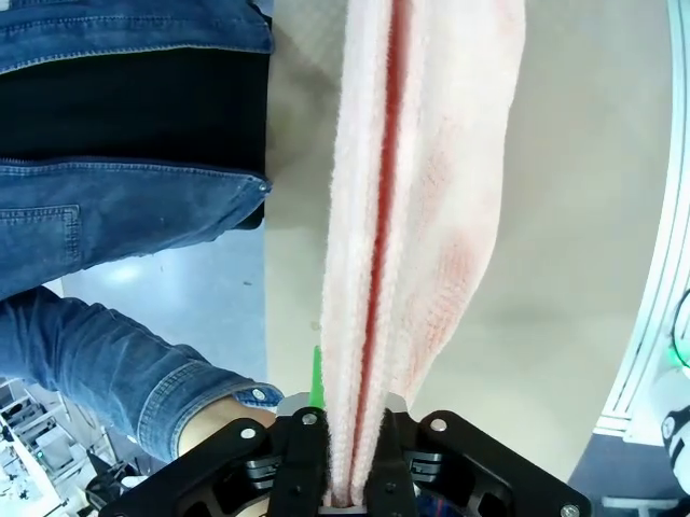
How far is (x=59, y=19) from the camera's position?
263mm

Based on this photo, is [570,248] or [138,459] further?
[138,459]

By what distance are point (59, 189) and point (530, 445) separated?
2.467ft

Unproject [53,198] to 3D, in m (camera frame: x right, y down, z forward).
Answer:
(-0.304, -0.069, 0.326)

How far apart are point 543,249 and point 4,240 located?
2.126 feet

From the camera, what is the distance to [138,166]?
1.280 ft

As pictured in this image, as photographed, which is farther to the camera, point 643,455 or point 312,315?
point 643,455

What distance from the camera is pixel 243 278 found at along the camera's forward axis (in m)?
1.837

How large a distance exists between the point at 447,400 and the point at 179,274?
179.6cm

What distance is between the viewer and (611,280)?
0.447 meters

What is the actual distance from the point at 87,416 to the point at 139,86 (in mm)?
4065

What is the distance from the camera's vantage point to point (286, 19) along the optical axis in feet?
1.743

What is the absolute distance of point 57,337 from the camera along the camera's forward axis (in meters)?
0.374

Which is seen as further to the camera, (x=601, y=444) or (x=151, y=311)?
(x=151, y=311)

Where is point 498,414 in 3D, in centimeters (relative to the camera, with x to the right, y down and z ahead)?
(24.8, 23.9, 56.3)

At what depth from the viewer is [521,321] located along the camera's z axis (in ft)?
1.688

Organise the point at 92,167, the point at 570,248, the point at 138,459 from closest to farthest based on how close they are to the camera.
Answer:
1. the point at 92,167
2. the point at 570,248
3. the point at 138,459

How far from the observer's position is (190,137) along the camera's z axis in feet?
1.497

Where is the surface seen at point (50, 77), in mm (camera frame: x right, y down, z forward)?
(-294, -188, 279)

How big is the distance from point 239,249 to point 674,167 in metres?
1.694

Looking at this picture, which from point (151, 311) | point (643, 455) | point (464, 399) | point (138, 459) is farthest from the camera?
point (138, 459)

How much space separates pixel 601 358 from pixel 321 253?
46.0cm

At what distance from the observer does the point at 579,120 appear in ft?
1.362
